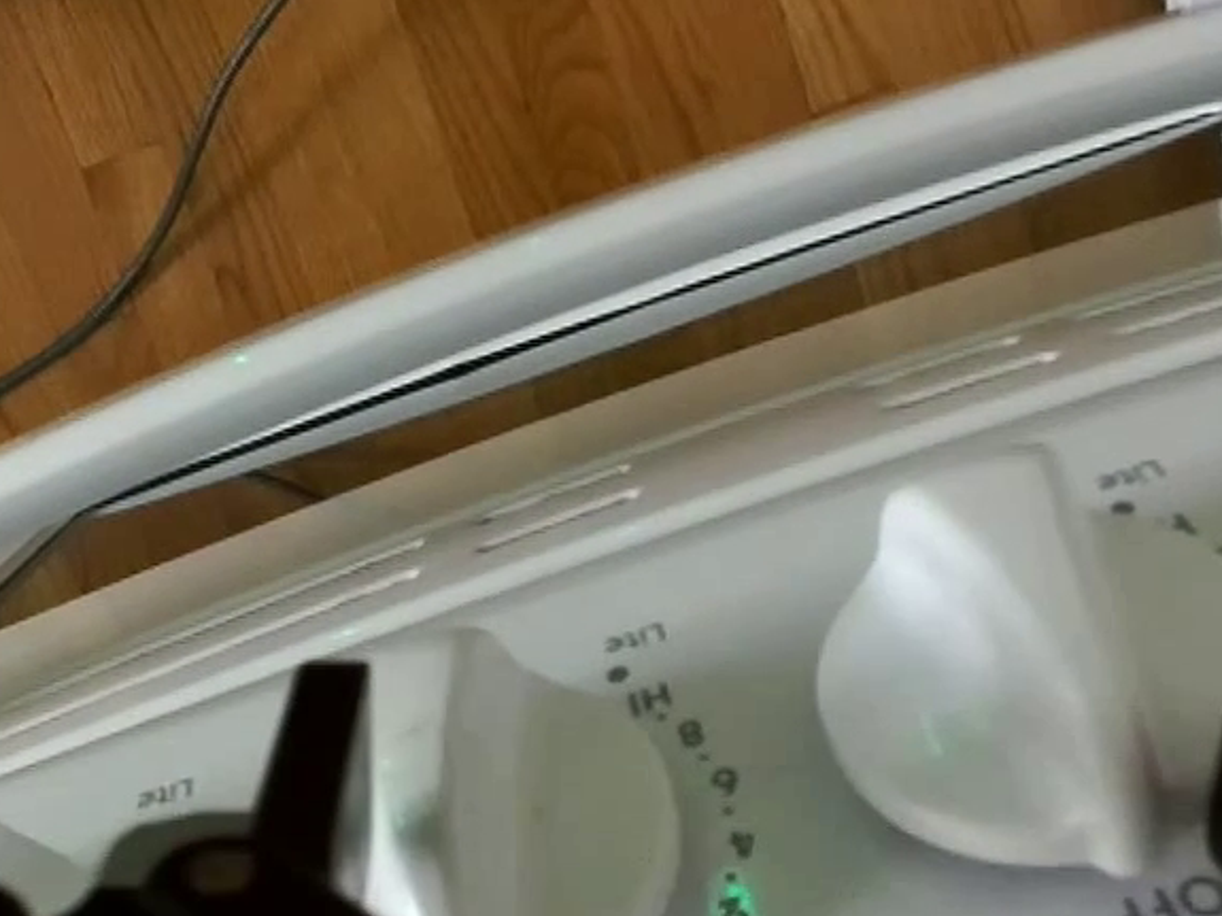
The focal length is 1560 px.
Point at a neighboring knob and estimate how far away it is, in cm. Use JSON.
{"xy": [1048, 632], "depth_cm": 16.2}
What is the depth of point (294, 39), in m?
1.009
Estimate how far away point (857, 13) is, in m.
1.005
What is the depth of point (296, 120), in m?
1.021
